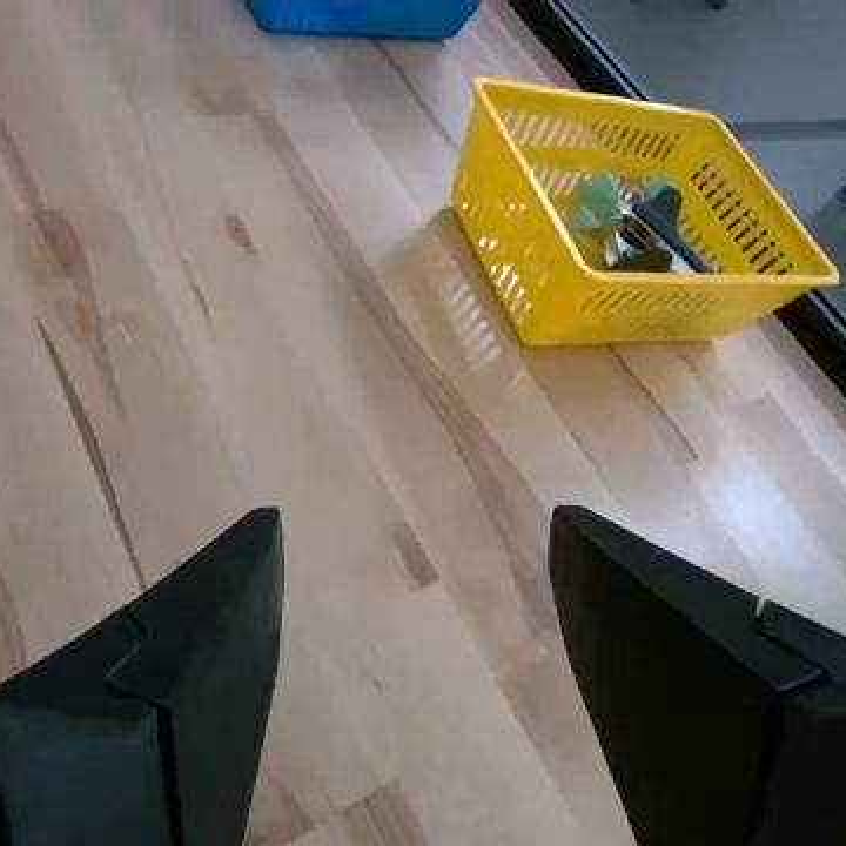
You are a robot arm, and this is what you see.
The photo places the yellow basket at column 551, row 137 at a depth of 35.4cm.
Before approaching the yellow basket, the arm must first move 7.7cm to the right and 5.4cm up.
